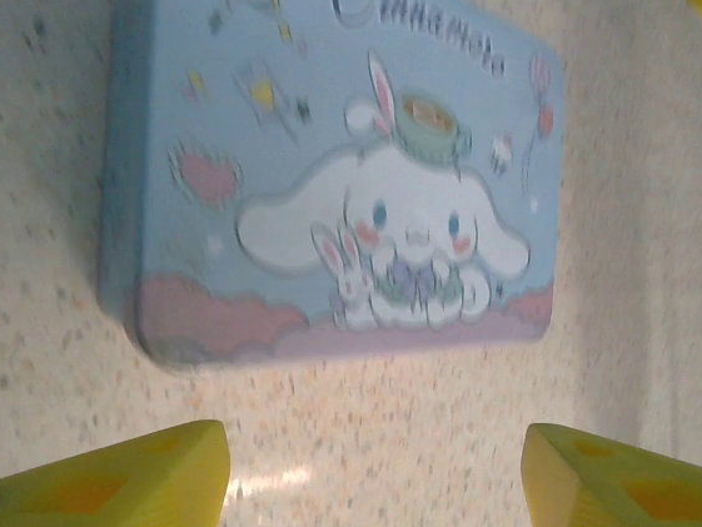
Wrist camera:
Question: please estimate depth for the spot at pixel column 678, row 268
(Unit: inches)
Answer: The spot at pixel column 678, row 268 sits about 18.7 inches away.

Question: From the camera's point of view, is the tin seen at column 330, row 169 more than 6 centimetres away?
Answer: yes

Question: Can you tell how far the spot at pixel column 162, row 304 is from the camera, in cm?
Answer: 11.9 centimetres.

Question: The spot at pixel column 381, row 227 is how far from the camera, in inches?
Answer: The depth is 6.2 inches.

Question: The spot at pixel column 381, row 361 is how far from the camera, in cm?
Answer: Looks like 25.4 centimetres.

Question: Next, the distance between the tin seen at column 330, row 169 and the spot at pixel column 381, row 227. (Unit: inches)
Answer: It's about 1.0 inches.

